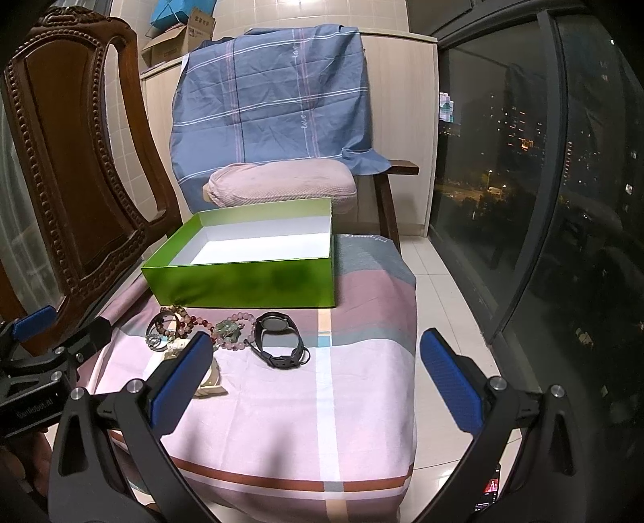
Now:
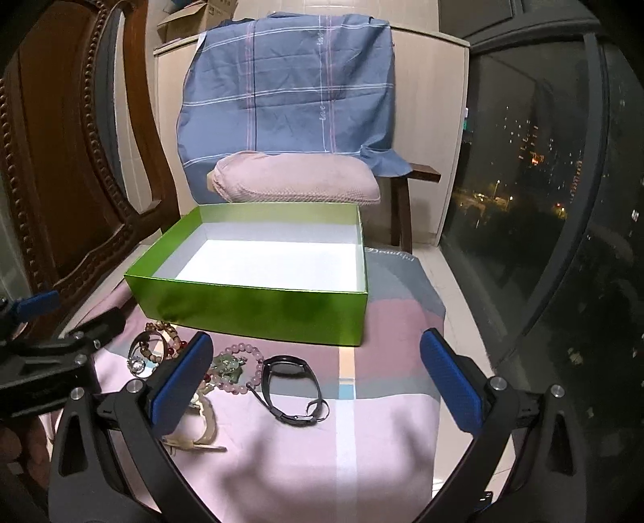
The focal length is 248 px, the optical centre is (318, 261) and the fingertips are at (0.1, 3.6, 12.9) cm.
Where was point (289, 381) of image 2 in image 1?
[278, 336]
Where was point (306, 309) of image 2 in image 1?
[287, 277]
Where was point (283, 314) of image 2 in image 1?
[273, 286]
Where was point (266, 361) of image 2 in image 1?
[258, 318]
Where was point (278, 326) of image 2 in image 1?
[269, 297]
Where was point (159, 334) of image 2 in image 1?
[172, 315]
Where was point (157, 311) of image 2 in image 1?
[169, 298]
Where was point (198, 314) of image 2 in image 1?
[204, 295]
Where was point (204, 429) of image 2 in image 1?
[209, 375]
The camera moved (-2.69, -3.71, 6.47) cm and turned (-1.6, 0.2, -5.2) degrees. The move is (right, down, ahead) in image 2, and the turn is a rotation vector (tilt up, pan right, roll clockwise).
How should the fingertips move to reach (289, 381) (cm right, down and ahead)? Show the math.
In image 1: (278, 336)
Lens distortion: too large to triangulate
Estimated depth ~ 21.0 cm
Right of the camera ~ -2.7 cm
Down from the camera ~ 11.1 cm
From the fingertips = (right, down, depth) - fingertips = (-2.7, 11.1, 21.0) - (0.1, 3.6, 12.9) = (-2.8, 7.5, 8.1) cm
Between the fingers? no
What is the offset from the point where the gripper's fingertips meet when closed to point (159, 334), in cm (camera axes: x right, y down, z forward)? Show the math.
In image 1: (172, 315)
Lens distortion: too large to triangulate
Estimated depth ~ 22.5 cm
Right of the camera ~ -17.6 cm
Down from the camera ~ 8.1 cm
From the fingertips = (right, down, depth) - fingertips = (-17.6, 8.1, 22.5) - (0.1, 3.6, 12.9) = (-17.7, 4.5, 9.6) cm
Between the fingers? no
